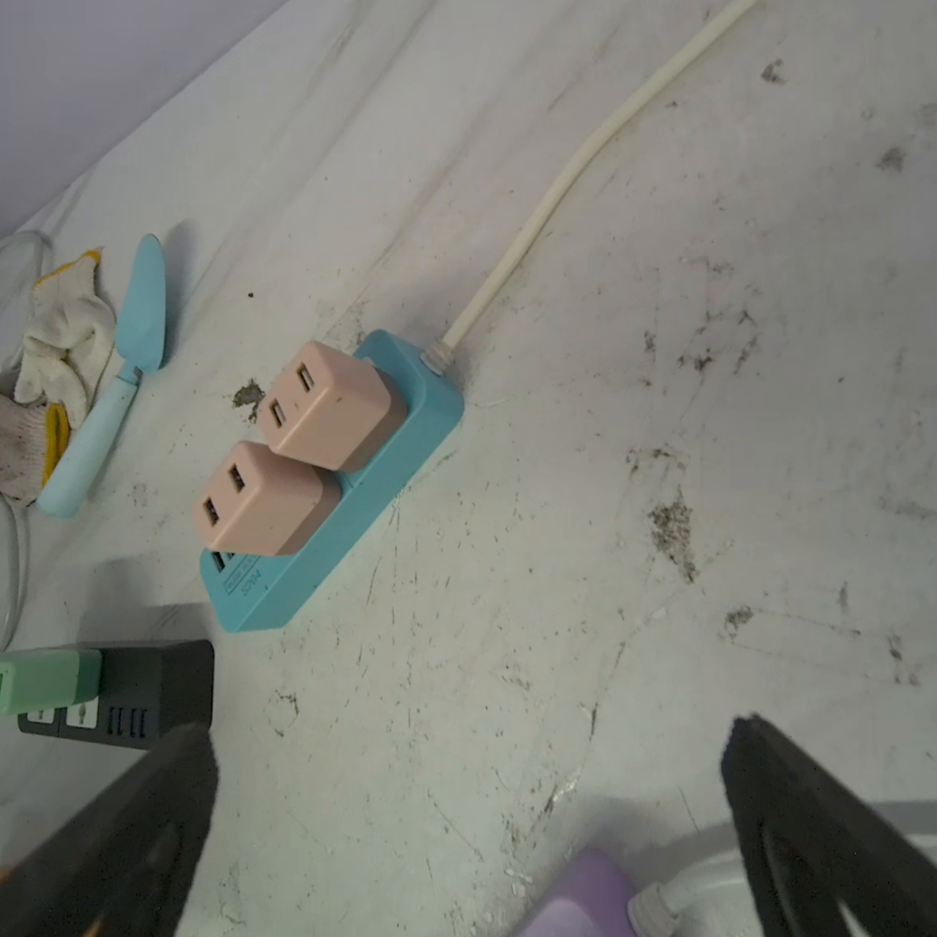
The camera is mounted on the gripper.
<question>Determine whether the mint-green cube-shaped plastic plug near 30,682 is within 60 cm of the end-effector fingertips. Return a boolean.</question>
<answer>true</answer>
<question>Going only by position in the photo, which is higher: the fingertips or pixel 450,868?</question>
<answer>the fingertips</answer>
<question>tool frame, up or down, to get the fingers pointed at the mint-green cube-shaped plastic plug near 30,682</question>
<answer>down</answer>
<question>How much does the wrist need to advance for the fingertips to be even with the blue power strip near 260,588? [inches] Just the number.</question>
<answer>5.7</answer>
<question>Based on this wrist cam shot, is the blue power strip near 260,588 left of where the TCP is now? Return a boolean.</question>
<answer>true</answer>
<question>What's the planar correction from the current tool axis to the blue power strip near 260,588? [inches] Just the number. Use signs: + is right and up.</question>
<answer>(-3.8, -3.6)</answer>
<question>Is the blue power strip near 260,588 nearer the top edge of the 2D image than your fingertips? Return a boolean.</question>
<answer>true</answer>
